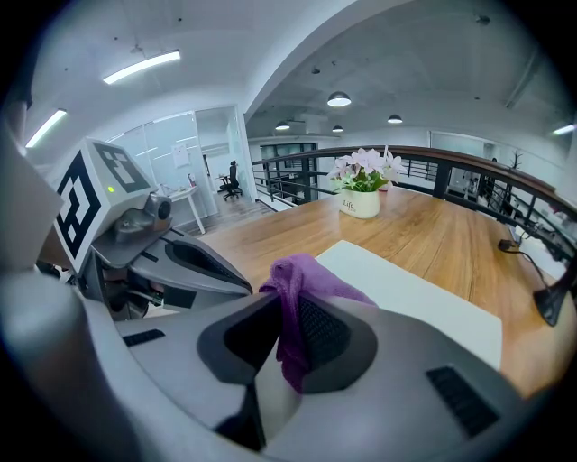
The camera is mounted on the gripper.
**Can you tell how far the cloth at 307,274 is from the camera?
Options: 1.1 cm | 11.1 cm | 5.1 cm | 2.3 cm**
11.1 cm

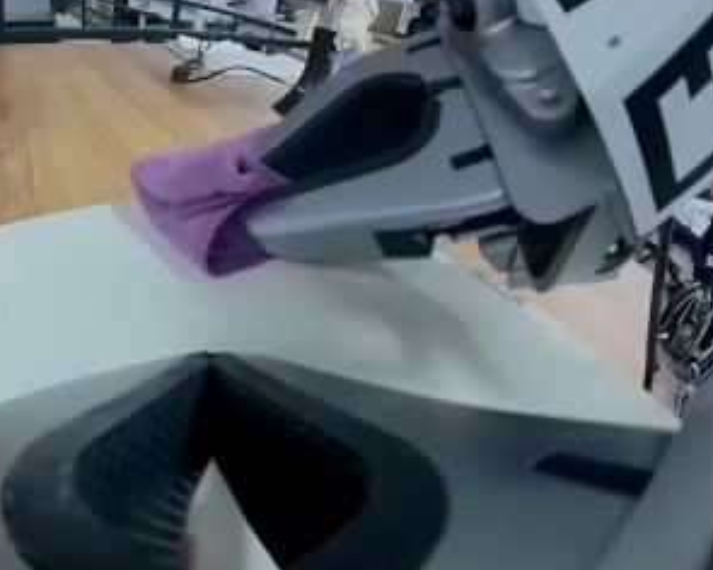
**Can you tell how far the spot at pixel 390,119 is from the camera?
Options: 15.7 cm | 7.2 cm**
15.7 cm

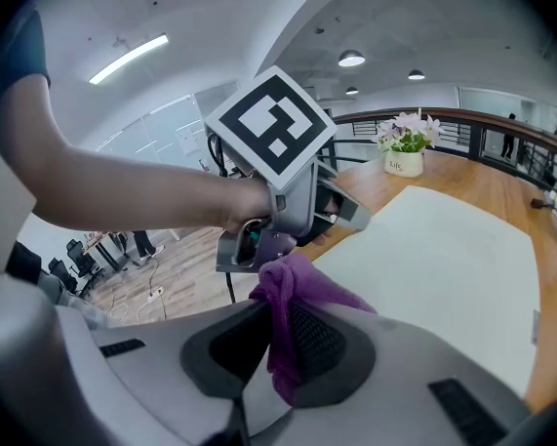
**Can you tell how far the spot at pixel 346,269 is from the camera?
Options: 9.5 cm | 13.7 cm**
13.7 cm

